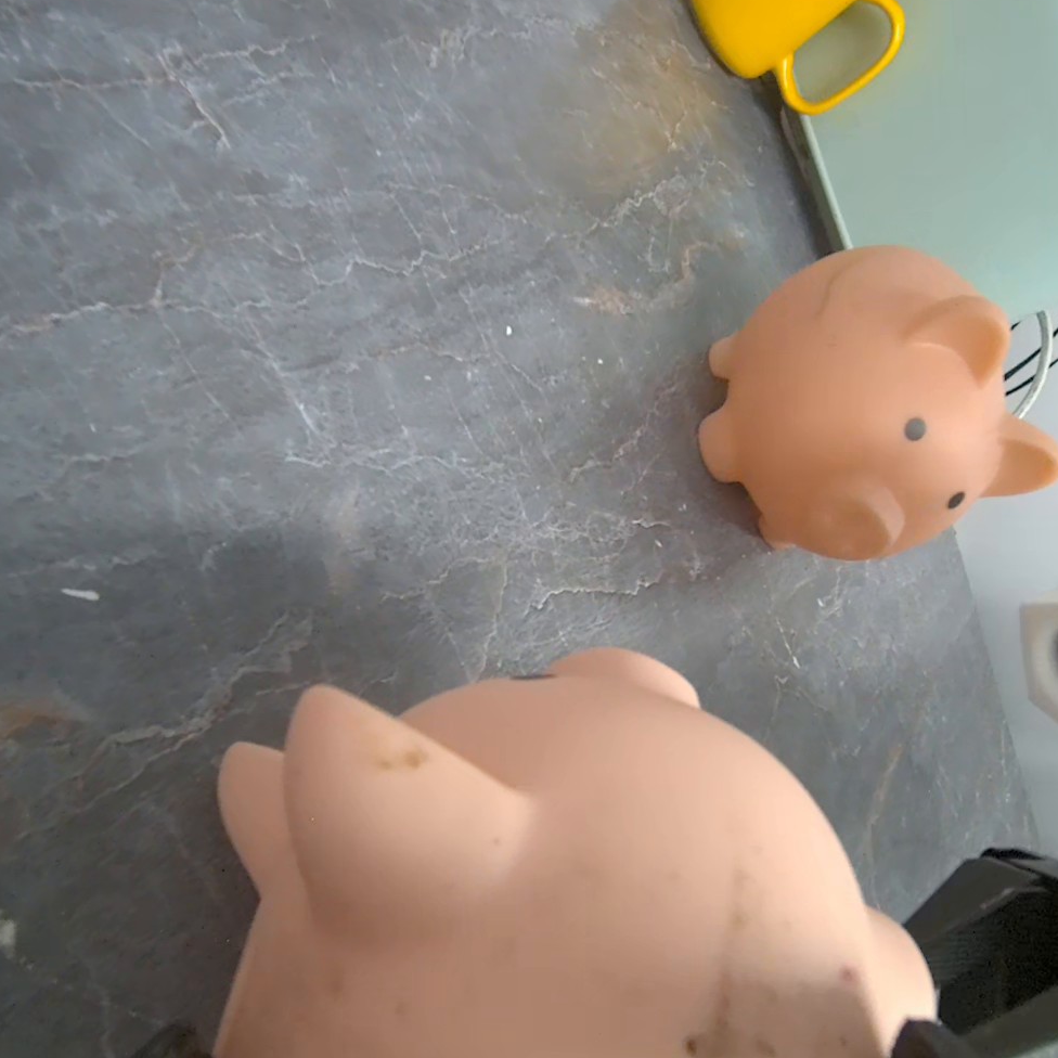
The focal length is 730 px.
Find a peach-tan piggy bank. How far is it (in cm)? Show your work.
Location: (865, 434)
Edge pixels: (801, 271), (923, 541)
Span in pixels = √((923 − 801)² + (541 − 271)²) = 296 px
Real span ≈ 10.9 cm
Depth = focal length × real span / span in pixels = 730 × 10.9 / 296 = 26.9 cm
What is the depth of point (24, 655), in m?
0.123
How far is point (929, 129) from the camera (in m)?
0.409
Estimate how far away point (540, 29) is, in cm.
28.5
